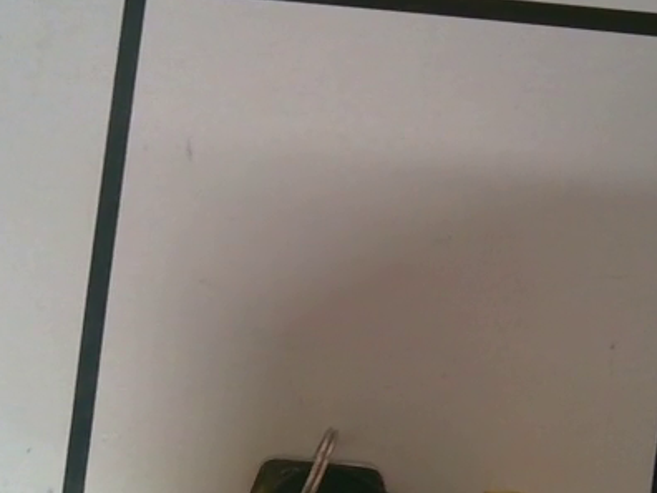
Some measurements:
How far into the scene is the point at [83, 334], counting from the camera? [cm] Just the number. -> 11.4
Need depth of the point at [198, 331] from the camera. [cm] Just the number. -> 11.3
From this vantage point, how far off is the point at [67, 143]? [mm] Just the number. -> 117
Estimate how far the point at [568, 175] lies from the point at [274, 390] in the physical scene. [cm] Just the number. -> 6.1
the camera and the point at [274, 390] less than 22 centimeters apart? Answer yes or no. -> Yes
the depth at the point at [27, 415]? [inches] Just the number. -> 4.5
